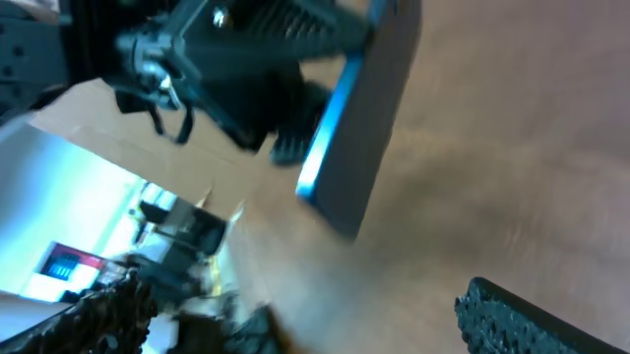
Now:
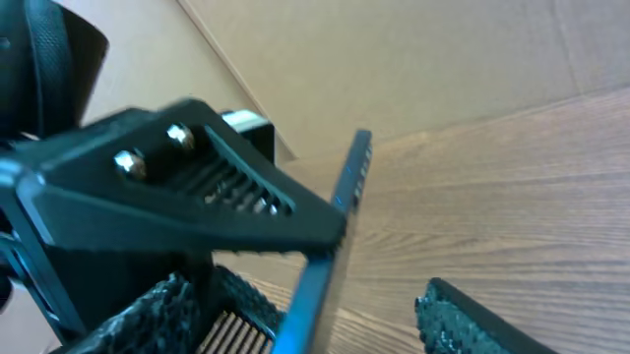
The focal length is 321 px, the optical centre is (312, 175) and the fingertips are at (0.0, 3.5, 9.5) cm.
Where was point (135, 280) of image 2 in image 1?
[256, 95]
